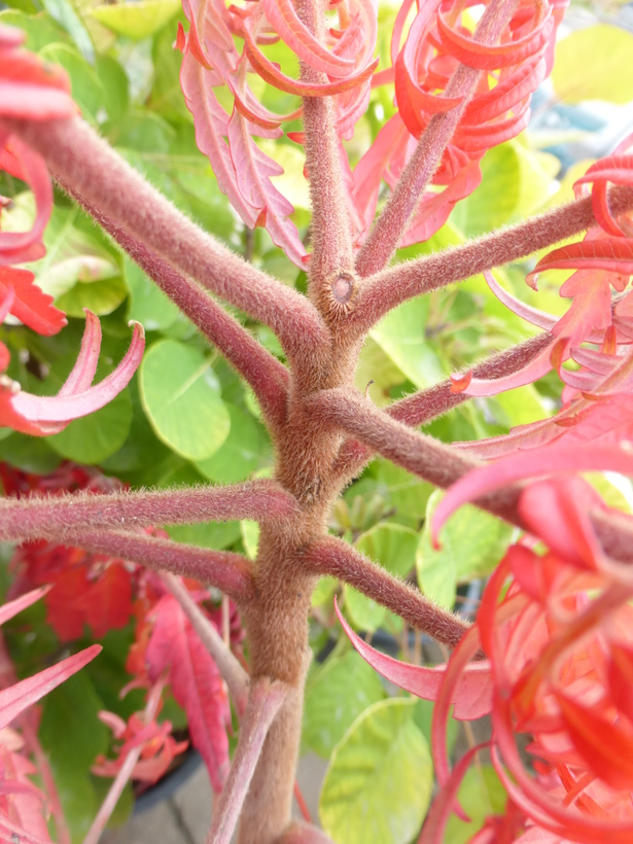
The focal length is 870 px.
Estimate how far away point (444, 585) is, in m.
0.344
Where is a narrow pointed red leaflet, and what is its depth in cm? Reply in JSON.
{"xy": [192, 686], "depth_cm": 29.0}
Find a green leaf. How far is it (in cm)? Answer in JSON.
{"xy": [183, 399], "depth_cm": 33.0}
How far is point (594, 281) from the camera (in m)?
0.190
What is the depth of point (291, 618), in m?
0.224
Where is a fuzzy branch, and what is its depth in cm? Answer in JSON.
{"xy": [168, 230], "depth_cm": 15.9}
